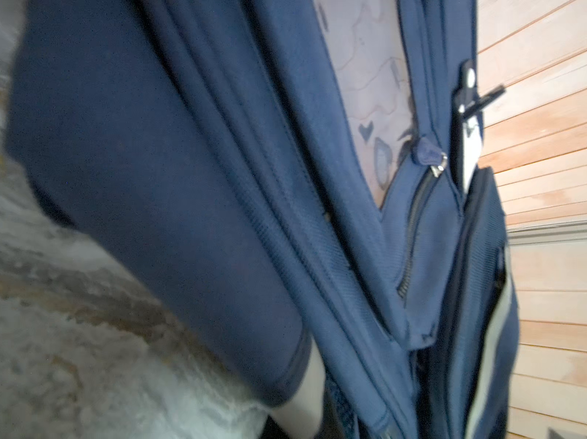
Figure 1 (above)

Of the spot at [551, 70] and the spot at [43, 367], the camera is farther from the spot at [551, 70].
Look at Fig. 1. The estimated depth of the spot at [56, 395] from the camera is 80 millimetres.
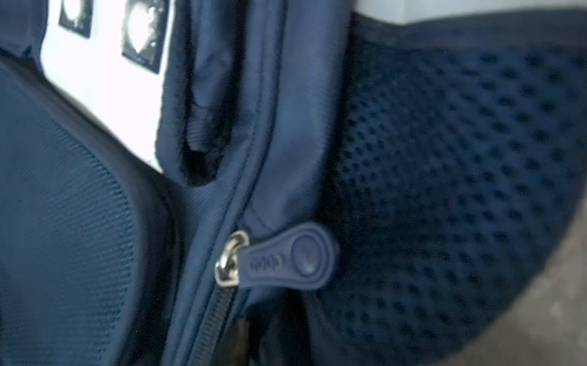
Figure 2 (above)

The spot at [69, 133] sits 123 millimetres from the camera.
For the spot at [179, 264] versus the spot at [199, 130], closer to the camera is the spot at [199, 130].
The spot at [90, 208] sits 118 millimetres from the camera.
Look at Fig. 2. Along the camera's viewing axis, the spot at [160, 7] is 87 millimetres out.
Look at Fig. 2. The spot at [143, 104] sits 98 millimetres from the camera.
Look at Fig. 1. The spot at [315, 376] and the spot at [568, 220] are 860 millimetres apart.
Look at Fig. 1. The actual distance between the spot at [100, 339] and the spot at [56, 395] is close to 17 millimetres.
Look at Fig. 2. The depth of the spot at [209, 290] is 101 millimetres.
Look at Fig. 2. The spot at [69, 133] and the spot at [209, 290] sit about 79 millimetres from each other.
